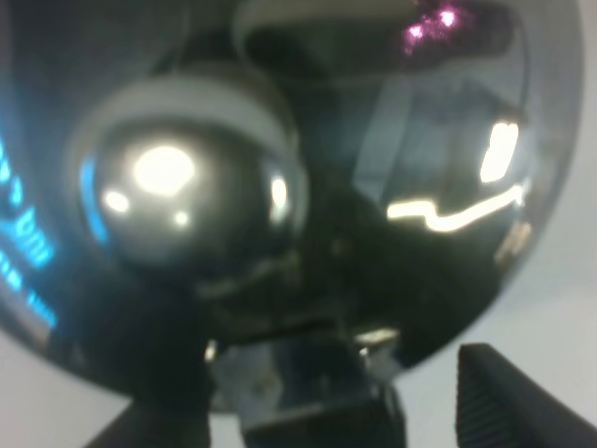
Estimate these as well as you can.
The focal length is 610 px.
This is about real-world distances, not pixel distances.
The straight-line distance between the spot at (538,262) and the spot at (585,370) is 0.035 m.
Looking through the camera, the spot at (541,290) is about 0.171 m away.
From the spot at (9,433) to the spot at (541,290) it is 0.166 m.
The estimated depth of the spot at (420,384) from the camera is 0.181 m.
